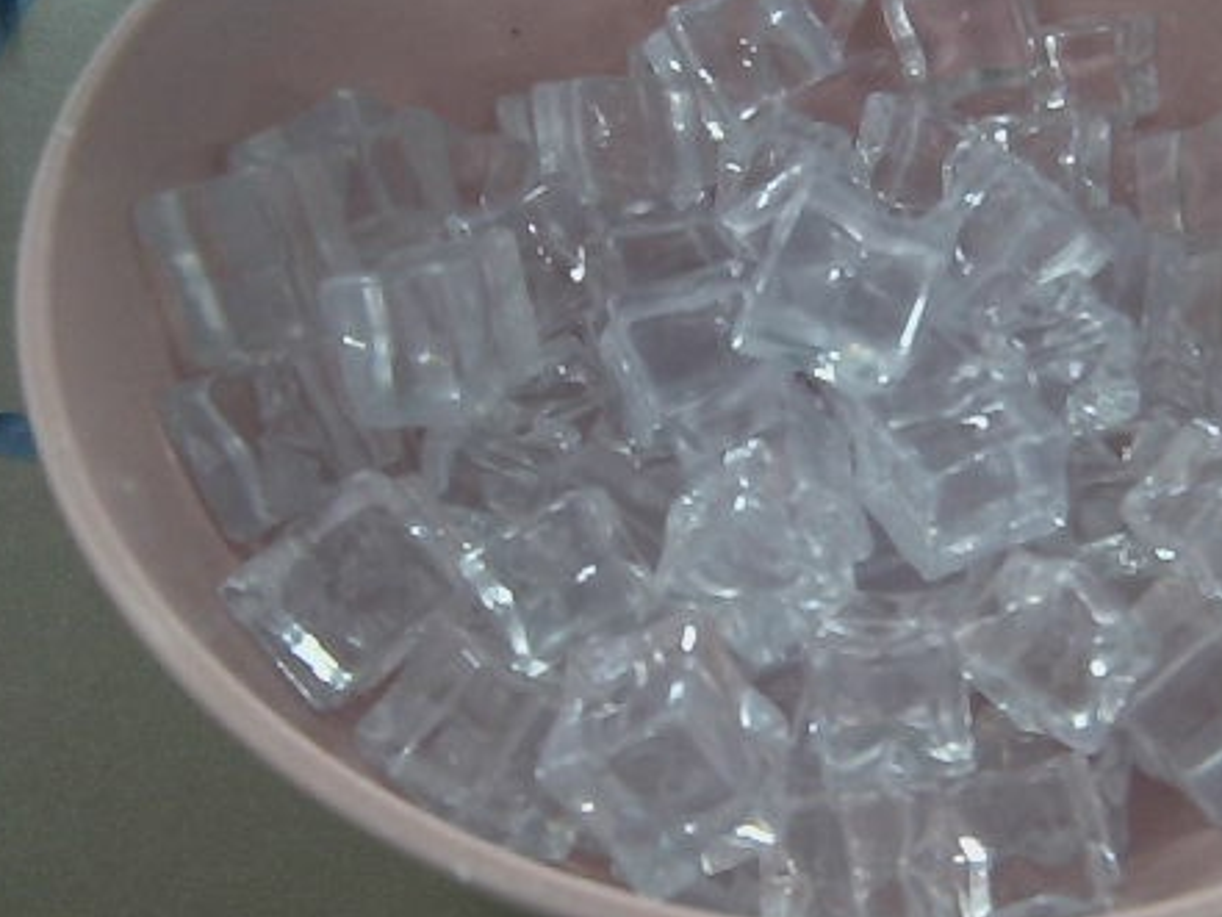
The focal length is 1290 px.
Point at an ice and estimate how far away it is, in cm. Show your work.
Pixel: (666, 746)
Edge pixels: (582, 646), (746, 859)
Span in the image = √((746 − 582)² + (859 − 646)²) = 269 px
Real span ≈ 3.4 cm
Depth = focal length × real span ÷ span in the image = 1290 × 3.4 ÷ 269 = 16.3 cm
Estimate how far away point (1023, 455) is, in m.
0.19
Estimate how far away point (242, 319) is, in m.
0.18
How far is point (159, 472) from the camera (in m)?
0.16
